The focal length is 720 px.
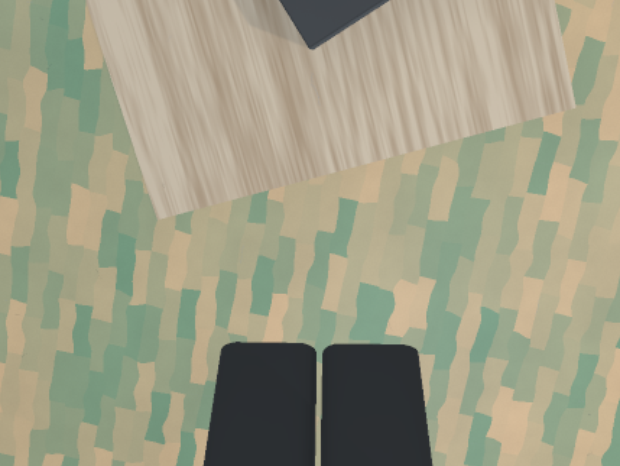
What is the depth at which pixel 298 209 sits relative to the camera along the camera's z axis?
39.6cm

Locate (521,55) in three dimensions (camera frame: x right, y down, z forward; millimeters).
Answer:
(109, -91, 370)

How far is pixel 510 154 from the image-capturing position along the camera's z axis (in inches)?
15.10

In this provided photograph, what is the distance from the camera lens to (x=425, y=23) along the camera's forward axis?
1.209ft

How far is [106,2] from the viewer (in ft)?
1.225

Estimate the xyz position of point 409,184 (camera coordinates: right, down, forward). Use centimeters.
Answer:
(5.4, -2.6, 39.0)

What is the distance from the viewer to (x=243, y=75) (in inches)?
14.92

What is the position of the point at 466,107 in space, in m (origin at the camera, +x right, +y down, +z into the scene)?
(0.082, -0.066, 0.378)

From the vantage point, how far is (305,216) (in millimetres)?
397

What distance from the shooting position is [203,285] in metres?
0.409

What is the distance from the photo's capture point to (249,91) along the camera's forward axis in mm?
381

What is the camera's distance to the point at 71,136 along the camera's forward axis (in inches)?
15.45
